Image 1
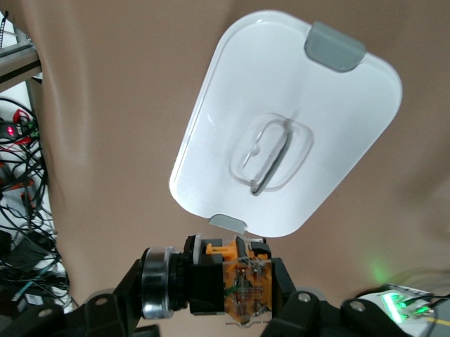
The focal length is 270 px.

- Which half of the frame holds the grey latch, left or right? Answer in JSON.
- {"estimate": "right"}
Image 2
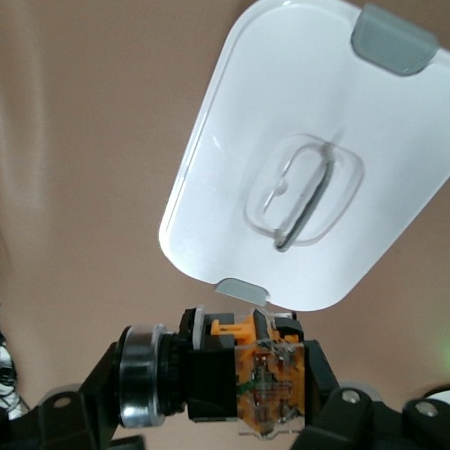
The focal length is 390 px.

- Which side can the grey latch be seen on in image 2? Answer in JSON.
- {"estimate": "right"}
